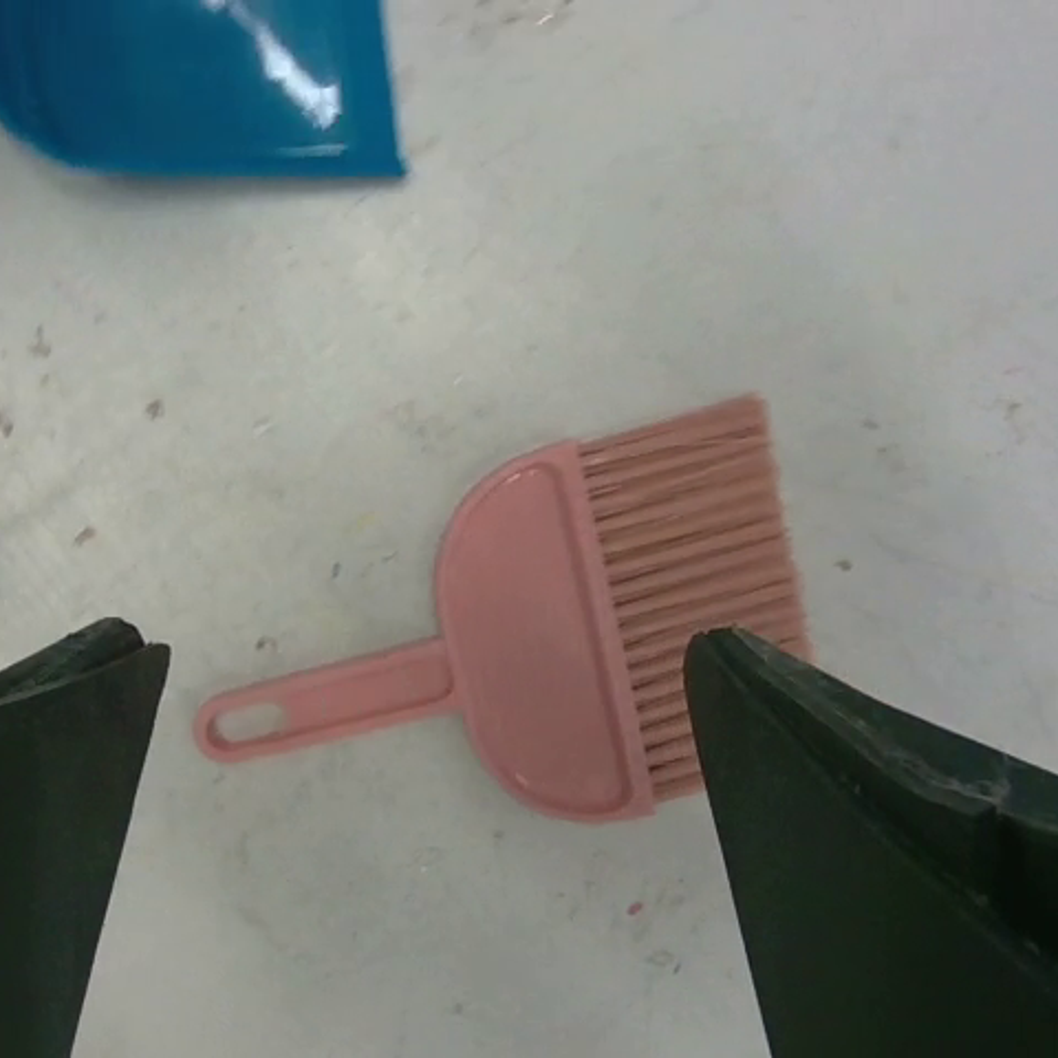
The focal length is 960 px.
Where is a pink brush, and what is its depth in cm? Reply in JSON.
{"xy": [618, 541], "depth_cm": 29.8}
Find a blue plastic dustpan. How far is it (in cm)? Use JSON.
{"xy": [144, 87], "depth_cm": 27.1}
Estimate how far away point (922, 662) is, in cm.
31.3
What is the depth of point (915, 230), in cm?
29.7
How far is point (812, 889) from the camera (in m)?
0.10
